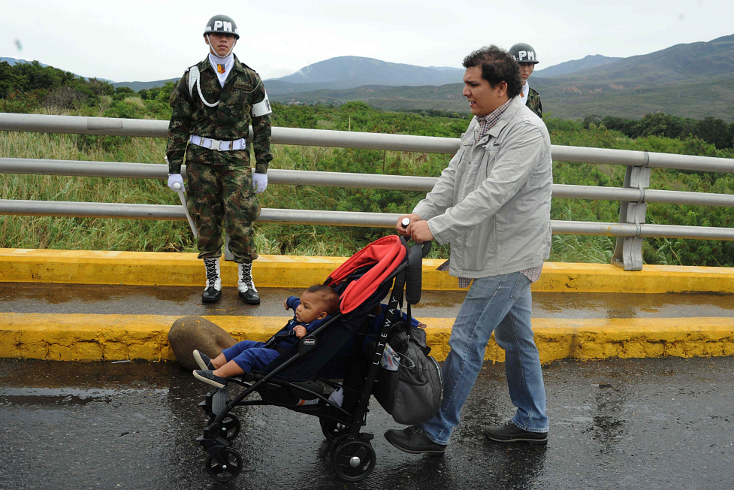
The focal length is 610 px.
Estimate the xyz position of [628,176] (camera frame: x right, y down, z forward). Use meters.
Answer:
(2.37, -0.62, 5.55)

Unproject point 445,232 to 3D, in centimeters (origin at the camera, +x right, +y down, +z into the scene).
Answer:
(38, -6, 297)

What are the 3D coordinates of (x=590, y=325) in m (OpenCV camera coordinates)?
(1.67, 0.60, 4.60)

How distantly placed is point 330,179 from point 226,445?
2.70 meters

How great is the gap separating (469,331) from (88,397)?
2.20 metres

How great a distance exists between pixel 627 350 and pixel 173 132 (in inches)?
149

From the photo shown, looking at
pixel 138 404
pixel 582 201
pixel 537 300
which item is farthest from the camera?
pixel 582 201

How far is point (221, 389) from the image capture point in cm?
295

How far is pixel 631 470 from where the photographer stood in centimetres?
310

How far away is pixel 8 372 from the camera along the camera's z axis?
3762mm

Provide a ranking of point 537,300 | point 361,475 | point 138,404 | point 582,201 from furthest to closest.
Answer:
point 582,201 > point 537,300 > point 138,404 > point 361,475

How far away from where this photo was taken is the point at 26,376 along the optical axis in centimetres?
372

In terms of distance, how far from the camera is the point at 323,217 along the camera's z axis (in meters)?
5.15

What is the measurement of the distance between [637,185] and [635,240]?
563mm

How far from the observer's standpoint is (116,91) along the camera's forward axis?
22.9m

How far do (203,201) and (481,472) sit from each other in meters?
2.93

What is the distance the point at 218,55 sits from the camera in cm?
466

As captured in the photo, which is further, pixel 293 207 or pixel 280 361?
pixel 293 207

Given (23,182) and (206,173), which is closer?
(206,173)

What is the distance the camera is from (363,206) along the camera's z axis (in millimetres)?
7165

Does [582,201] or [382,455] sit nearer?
[382,455]

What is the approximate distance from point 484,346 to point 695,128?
78.1 feet

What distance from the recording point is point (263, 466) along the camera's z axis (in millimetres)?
2977
